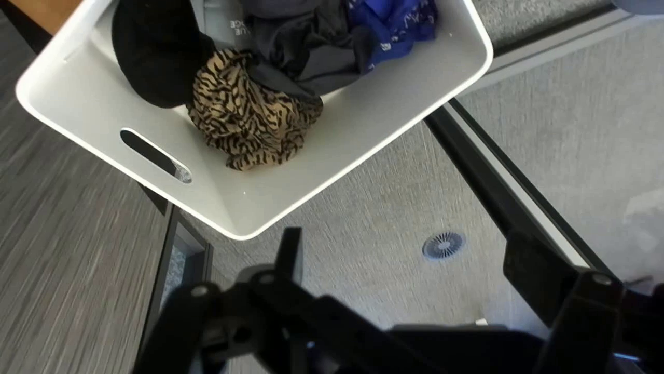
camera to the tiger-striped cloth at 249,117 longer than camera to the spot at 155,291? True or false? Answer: false
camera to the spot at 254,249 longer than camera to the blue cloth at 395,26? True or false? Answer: true
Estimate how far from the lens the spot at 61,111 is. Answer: 37.6 cm, roughly.
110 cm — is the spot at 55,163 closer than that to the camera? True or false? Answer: true
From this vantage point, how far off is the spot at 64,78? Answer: The spot at 64,78 sits about 39.9 cm away.
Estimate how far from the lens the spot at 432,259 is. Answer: Close to 199.8 cm.
